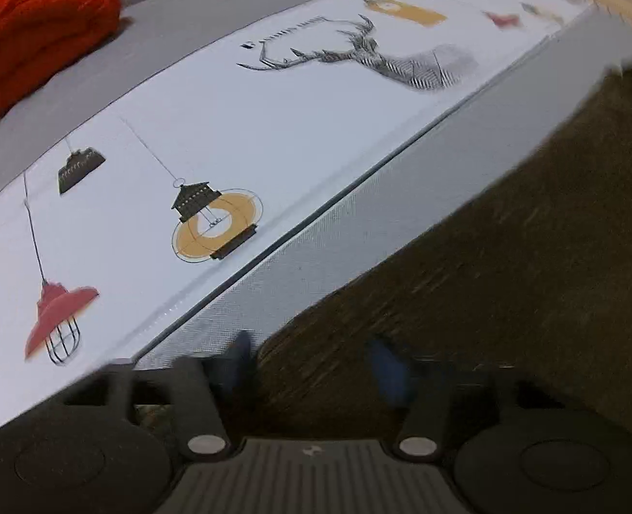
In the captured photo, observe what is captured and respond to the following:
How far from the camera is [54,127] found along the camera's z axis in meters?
0.34

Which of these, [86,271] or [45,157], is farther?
[45,157]

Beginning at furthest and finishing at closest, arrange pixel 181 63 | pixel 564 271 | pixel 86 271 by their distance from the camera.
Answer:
pixel 181 63, pixel 86 271, pixel 564 271

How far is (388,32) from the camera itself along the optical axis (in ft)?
1.17

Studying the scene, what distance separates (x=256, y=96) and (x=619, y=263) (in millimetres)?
317

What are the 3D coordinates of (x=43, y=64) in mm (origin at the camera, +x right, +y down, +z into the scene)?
(-483, -339, 432)

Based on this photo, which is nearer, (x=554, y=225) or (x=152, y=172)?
(x=554, y=225)

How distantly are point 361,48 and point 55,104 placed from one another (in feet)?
1.40

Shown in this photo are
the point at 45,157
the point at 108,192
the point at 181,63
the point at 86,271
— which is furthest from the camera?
the point at 181,63

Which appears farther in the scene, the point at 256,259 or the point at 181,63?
the point at 181,63

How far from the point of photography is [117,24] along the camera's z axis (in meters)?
0.51

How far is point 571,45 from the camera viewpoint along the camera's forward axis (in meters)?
0.34

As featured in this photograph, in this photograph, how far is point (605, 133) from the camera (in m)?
0.24

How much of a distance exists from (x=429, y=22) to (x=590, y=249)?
13.79 inches

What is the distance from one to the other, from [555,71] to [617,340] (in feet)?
1.02

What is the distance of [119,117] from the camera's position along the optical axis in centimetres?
32.0

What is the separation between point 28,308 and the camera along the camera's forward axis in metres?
0.20

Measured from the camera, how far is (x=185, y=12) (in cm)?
50.3

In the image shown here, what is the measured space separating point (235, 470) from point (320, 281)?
0.466 feet

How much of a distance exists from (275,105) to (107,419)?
0.28 metres

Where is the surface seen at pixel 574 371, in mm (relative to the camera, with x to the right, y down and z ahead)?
(132, 59, 143)

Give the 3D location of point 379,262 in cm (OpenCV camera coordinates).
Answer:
(3.4, 0.3, 19.2)

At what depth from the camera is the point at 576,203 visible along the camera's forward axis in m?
0.20
